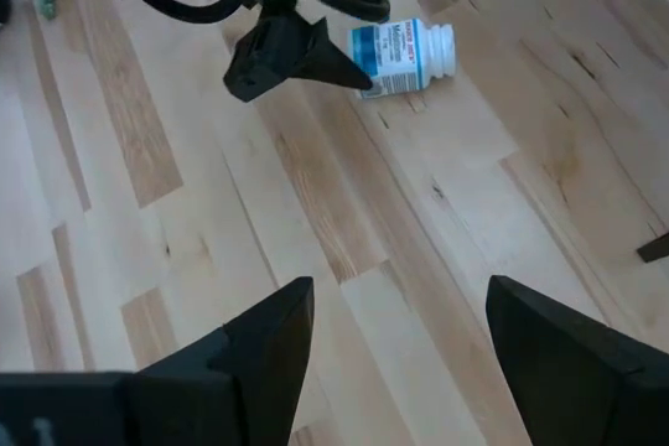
Depth-wise, along the approach, the small bottle at (403, 51) lies in front of the fingers by 24.5 centimeters.
Seen from the hand camera, aiming at the small bottle at (403, 51) calls for a shift up.
